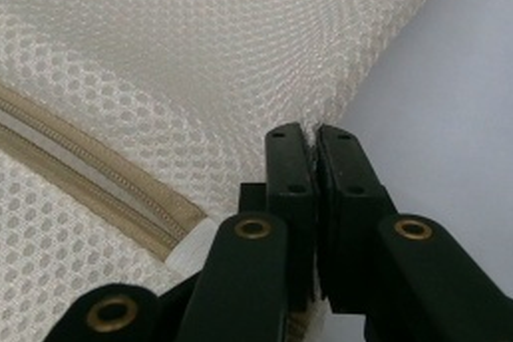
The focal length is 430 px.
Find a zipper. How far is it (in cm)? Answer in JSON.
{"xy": [50, 158], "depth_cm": 12.6}
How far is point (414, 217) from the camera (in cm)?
7.3
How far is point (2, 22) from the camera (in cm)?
14.5
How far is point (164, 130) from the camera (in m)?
0.121
